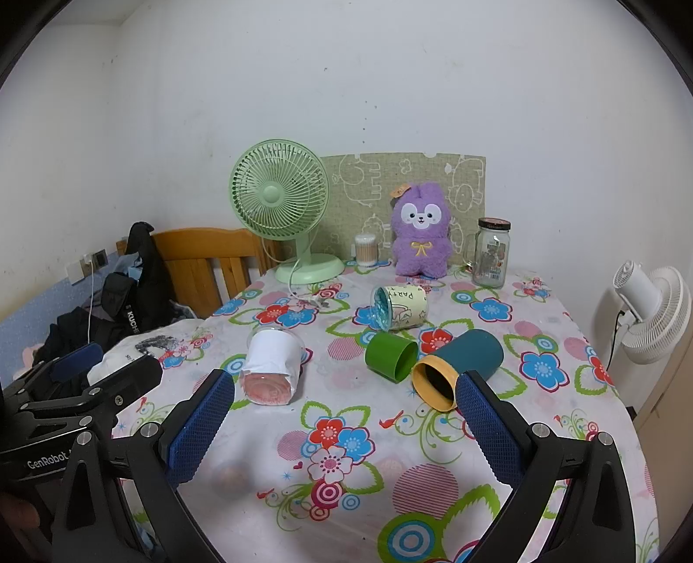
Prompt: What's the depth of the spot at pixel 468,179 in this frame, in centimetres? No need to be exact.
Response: Roughly 58 cm.

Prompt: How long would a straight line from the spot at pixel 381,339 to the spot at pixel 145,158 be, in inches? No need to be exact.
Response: Roughly 45 in.

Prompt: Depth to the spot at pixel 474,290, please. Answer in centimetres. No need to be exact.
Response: Roughly 52 cm.

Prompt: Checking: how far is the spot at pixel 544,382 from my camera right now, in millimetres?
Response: Roughly 262 mm.

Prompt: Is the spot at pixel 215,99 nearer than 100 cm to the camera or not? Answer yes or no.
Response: Yes.

